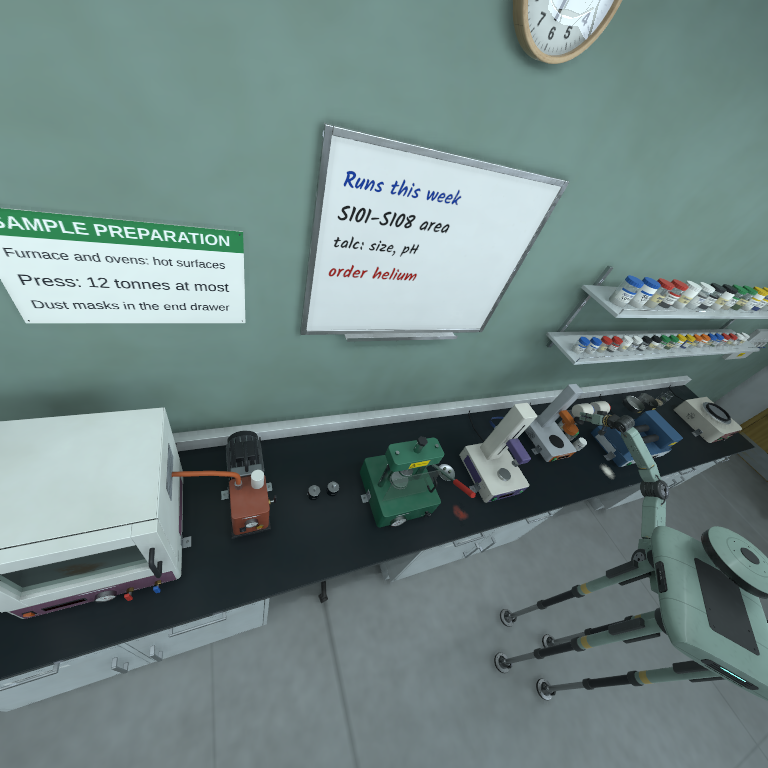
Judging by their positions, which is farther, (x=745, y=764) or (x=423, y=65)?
(x=745, y=764)

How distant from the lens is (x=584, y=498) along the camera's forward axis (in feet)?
6.66

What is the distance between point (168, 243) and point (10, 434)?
2.410ft

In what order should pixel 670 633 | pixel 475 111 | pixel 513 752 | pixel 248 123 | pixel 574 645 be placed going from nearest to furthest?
pixel 248 123
pixel 475 111
pixel 670 633
pixel 574 645
pixel 513 752

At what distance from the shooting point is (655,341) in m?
2.05

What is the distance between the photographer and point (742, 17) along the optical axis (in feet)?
3.42

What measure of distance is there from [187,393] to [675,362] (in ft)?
11.81

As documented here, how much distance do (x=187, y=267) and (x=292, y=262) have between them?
0.31 m

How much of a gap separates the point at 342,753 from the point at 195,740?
682 millimetres

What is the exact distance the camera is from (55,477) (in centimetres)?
98.0

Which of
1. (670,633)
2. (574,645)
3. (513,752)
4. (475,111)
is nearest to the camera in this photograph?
(475,111)

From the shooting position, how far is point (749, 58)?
3.763ft

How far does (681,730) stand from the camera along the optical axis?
210.6 cm

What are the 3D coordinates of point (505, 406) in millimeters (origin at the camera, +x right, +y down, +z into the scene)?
(825, 153, 2364)

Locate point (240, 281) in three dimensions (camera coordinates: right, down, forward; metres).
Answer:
(-0.470, -0.336, 1.141)

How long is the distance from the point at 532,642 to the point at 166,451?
2.44m

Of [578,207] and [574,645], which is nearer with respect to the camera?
[578,207]

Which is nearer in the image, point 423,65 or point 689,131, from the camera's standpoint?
point 423,65

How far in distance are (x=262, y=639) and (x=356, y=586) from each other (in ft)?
1.90

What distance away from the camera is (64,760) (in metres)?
1.45

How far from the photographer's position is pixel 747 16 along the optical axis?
1046 mm

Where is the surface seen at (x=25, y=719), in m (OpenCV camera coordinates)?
(-1.544, 1.445, 1.500)

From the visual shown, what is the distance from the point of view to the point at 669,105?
1.18 m
